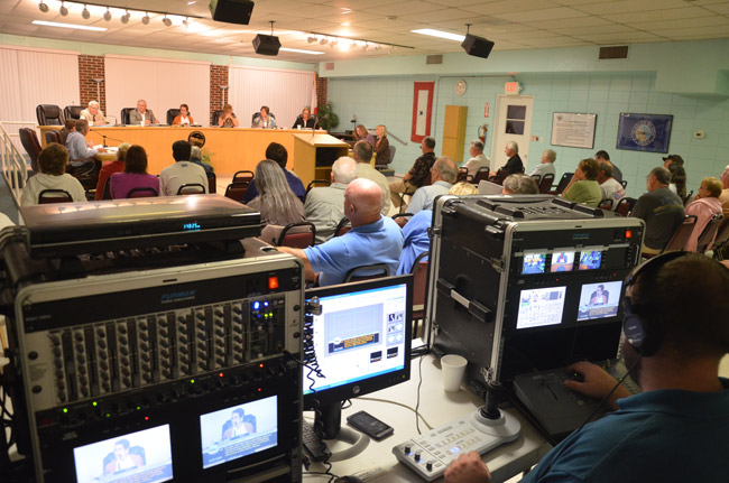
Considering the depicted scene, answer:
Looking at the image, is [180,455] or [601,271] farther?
[601,271]

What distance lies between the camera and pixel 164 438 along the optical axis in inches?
47.6

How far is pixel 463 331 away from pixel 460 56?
10031mm

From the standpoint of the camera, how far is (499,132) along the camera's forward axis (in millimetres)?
11172

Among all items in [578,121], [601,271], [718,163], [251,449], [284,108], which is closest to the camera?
[251,449]

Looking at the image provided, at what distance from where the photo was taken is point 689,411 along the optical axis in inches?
41.2

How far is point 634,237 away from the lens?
79.3 inches

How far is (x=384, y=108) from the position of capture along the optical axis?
14023mm

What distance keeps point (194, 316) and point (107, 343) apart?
175 mm

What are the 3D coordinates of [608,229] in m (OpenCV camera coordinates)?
(0.86, -0.04, 1.95)

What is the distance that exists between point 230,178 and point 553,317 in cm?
962

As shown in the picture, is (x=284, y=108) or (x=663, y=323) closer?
(x=663, y=323)

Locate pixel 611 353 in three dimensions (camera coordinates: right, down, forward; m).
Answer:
(0.96, 0.43, 2.15)

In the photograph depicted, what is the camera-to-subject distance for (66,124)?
7953 mm

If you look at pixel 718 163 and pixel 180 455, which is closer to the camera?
pixel 180 455

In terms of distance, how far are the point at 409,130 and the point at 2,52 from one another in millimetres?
8996

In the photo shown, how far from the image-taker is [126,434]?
1154 millimetres

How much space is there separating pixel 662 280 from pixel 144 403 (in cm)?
109

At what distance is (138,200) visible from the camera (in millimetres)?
1404

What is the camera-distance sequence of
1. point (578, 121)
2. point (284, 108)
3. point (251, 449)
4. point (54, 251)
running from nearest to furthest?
point (54, 251) < point (251, 449) < point (578, 121) < point (284, 108)

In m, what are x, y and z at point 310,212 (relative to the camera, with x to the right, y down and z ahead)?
(-0.42, -0.23, 4.30)

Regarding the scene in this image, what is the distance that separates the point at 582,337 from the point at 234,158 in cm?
951

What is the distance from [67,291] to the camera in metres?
1.04
